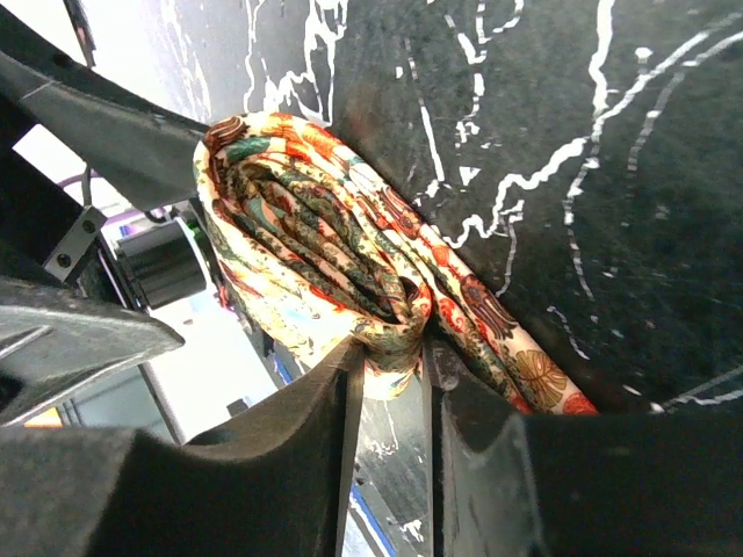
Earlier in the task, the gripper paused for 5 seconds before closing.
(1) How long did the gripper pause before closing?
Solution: The gripper paused for 5 seconds before closing.
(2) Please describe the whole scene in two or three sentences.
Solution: Dark gripper parts reach in from the left and bottom of the view, with two jaws close to a folded, floral-patterned cloth. The cloth rests on a black surface with white marble-like veins. In the background on the left there are a black cylindrical part, some cables and a bright white area.
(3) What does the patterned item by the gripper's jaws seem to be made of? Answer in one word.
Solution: Fabric
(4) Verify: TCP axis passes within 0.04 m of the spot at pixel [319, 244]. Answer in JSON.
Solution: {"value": true}
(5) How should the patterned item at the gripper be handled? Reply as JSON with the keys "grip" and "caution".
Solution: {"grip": "pinch the gathered folds gently but firmly between the jaws", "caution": "lift slowly so it does not slip, snag or unfold"}
